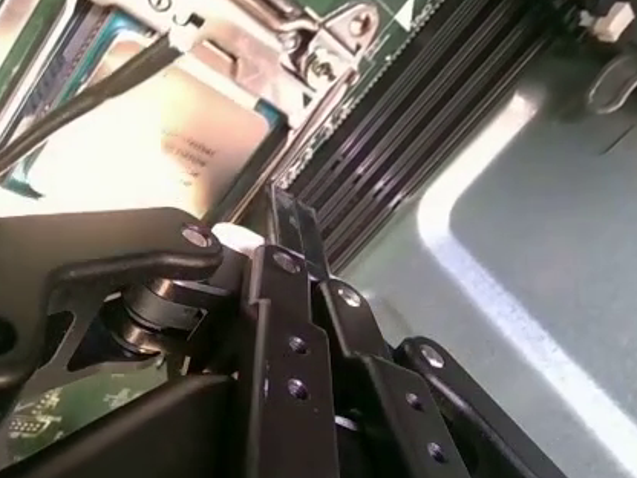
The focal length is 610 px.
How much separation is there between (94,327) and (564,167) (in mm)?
134

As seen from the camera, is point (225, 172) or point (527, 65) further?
point (527, 65)

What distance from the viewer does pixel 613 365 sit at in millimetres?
152

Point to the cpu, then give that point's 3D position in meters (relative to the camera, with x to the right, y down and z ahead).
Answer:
(190, 134), at (-0.027, -0.022, 0.128)

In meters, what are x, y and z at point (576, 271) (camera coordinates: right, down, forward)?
(0.067, 0.009, 0.165)

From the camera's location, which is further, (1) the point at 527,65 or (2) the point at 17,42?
(1) the point at 527,65

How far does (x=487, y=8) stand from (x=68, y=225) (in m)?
0.114

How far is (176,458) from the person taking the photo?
6.9 cm

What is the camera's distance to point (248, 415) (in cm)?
7.3

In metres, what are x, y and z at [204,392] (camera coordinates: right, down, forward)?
(-0.016, 0.021, 0.081)

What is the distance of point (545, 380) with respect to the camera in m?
0.159

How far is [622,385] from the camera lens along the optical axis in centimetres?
15.0

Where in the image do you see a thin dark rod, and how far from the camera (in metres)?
[68, 115], 0.113 metres

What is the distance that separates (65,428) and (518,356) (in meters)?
0.136

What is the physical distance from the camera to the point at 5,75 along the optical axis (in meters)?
0.107

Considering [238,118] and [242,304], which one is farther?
[238,118]

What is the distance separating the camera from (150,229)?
10.3 cm

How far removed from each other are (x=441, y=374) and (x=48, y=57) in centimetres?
9.3

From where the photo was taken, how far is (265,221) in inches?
5.50
